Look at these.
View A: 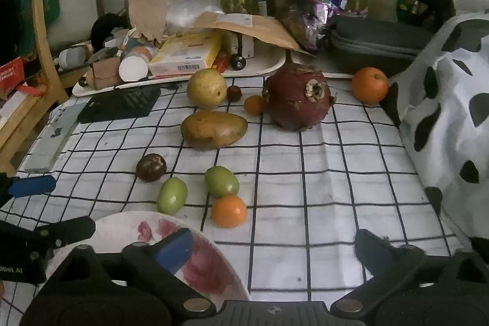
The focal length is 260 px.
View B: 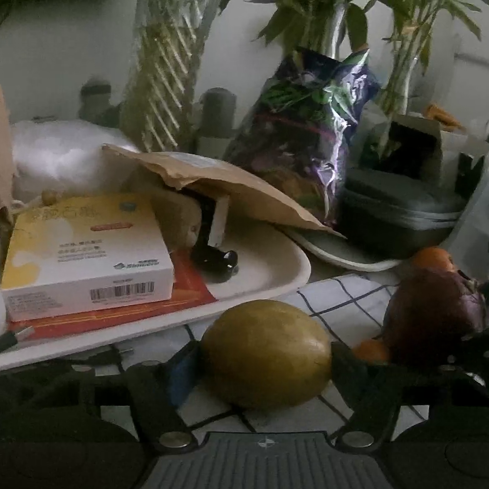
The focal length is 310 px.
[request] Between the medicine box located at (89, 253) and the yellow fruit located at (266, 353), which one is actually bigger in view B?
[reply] medicine box
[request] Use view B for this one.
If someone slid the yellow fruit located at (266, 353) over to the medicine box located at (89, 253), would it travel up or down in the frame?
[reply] up
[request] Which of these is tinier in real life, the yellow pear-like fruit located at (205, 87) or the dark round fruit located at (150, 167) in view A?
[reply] dark round fruit
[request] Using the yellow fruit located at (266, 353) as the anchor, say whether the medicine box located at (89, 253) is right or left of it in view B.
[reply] left
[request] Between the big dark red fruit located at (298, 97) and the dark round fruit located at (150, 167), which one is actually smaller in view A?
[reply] dark round fruit
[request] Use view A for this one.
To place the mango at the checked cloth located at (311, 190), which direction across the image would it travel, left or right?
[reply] right
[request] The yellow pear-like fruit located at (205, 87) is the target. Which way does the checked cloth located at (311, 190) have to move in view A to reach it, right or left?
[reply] left
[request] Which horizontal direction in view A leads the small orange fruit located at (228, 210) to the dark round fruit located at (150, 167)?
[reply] left
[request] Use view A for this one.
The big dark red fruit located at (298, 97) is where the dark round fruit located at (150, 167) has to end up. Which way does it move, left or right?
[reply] right
